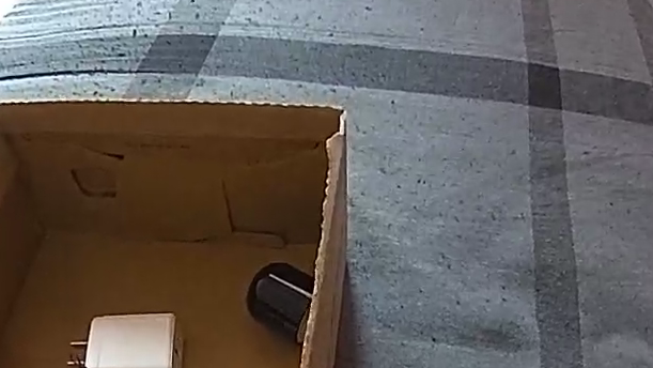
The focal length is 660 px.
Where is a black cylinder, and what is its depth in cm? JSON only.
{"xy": [280, 301], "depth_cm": 36.0}
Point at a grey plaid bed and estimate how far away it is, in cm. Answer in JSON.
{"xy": [535, 166], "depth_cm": 45.4}
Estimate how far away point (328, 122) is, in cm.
33.5
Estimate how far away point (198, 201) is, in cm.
39.7
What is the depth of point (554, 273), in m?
0.400
